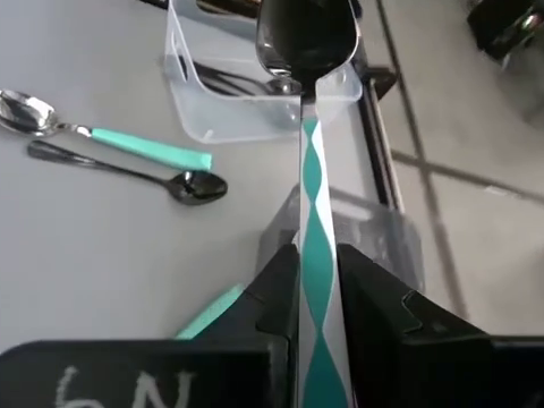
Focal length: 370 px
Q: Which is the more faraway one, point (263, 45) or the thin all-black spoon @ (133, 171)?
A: thin all-black spoon @ (133, 171)
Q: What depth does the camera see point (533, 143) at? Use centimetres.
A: 258.3
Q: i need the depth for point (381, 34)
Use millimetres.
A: 2407
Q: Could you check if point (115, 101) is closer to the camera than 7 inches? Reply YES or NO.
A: NO
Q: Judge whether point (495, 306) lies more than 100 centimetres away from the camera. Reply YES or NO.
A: YES
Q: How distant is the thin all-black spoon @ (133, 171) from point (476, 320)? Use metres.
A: 1.726
